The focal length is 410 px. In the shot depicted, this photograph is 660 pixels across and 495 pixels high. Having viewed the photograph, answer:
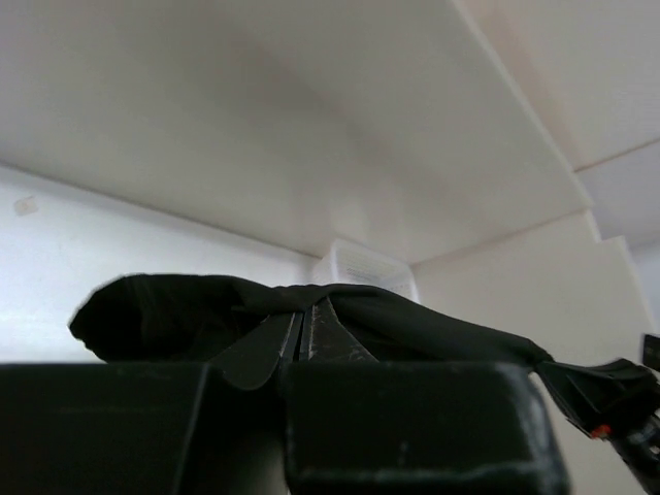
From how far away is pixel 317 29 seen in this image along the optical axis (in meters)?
0.389

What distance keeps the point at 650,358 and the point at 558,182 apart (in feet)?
1.157

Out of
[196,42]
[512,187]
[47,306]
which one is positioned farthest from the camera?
[512,187]

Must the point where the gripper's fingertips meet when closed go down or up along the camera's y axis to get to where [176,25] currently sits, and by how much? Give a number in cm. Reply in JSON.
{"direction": "up", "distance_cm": 22.6}

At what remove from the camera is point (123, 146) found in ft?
1.725

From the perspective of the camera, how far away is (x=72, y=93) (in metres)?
0.433

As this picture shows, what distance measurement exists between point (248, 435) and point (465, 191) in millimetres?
740

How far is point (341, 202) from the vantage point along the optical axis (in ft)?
2.405

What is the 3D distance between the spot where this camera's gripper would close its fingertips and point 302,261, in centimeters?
80.1

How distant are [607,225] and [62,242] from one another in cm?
123.0

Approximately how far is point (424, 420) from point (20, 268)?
2.077 feet

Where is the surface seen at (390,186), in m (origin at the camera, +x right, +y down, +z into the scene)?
(0.116, -0.111, 0.690)

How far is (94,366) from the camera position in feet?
0.114

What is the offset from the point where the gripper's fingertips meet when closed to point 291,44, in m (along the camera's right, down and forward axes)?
(-0.026, -0.224, 0.253)

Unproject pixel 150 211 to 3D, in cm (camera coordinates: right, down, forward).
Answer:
(-29.5, -6.8, 69.1)

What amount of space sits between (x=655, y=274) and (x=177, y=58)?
1.293 meters

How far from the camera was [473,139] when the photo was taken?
58.1cm

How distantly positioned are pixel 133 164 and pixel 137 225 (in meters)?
0.133

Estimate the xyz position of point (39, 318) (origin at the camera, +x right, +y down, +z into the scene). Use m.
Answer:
(-0.366, 0.086, 0.519)

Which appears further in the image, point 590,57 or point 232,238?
point 232,238

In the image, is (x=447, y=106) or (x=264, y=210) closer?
(x=447, y=106)

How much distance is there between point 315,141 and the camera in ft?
1.825

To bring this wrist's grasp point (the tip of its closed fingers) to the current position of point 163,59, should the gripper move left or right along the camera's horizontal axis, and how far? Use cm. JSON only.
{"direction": "left", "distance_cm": 15.4}

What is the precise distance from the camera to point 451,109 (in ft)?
1.694

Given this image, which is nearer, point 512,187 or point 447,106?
point 447,106

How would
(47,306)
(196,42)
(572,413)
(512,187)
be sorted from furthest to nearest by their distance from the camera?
(512,187) → (47,306) → (572,413) → (196,42)

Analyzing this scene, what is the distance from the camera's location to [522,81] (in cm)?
56.3
